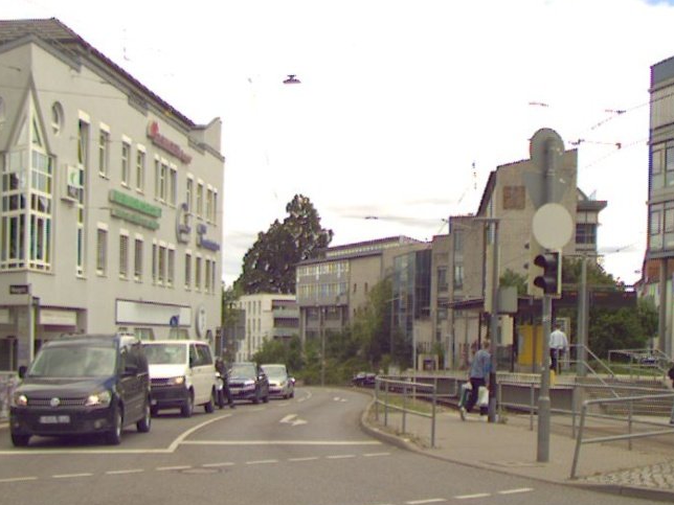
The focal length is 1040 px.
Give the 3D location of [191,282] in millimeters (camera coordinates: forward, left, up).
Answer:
(46467, 6619, -1337)

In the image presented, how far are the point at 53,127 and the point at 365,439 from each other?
723 inches

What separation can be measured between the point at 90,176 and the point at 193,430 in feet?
55.6

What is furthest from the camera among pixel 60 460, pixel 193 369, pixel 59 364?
pixel 193 369

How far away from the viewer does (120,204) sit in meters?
37.1

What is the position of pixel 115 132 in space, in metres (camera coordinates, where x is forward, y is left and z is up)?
(36.56, 7.83, 4.05)

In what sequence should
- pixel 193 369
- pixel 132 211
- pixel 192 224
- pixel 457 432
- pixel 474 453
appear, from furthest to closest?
1. pixel 192 224
2. pixel 132 211
3. pixel 193 369
4. pixel 457 432
5. pixel 474 453

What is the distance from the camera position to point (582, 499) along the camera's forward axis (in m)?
10.3

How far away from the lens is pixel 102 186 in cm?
3532

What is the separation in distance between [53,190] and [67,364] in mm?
14128

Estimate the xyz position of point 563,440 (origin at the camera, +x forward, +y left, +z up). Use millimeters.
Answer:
(16191, -3504, -2824)

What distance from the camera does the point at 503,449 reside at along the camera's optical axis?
14.9 metres

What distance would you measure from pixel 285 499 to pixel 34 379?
774cm

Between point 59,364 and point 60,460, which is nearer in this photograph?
point 60,460

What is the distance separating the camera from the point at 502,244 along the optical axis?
71.8 ft

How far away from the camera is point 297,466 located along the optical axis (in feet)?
41.8

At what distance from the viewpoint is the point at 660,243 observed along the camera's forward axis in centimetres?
6361

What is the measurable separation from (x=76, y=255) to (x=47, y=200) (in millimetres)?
2897

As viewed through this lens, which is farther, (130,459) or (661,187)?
(661,187)

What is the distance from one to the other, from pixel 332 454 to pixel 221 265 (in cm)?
3797

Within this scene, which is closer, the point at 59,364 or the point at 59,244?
the point at 59,364

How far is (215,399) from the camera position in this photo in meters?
28.7

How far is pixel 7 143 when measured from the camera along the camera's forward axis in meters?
30.6
